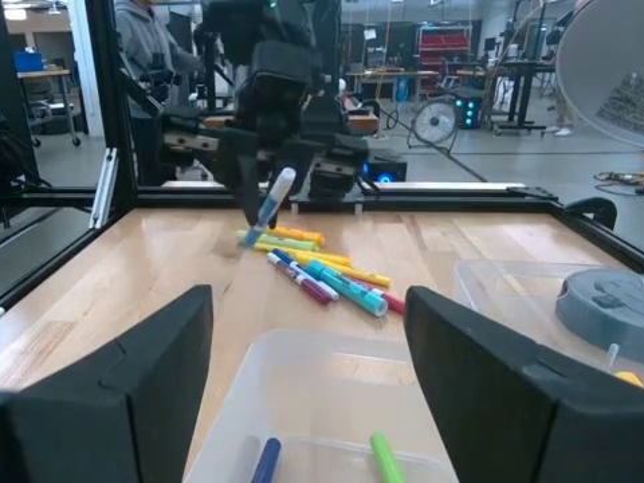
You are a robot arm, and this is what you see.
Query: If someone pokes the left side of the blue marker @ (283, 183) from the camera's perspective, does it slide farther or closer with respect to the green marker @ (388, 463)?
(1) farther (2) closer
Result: 2
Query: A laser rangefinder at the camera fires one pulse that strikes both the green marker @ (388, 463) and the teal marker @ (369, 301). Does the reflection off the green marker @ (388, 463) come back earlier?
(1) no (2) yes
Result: 2
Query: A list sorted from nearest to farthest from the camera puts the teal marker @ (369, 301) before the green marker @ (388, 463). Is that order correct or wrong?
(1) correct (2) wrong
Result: 2
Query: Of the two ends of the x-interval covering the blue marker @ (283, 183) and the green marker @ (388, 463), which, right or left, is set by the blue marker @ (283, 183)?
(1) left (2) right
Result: 1
